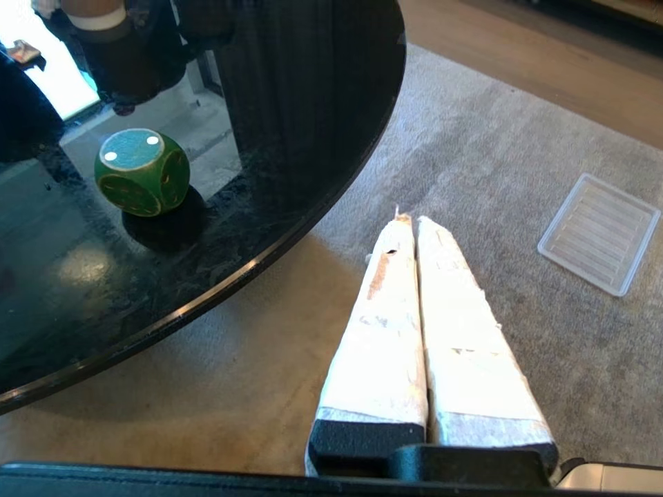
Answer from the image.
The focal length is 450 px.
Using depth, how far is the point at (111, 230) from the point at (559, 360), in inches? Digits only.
28.5

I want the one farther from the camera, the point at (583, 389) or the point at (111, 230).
point at (583, 389)

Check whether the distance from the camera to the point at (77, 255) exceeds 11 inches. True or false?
true

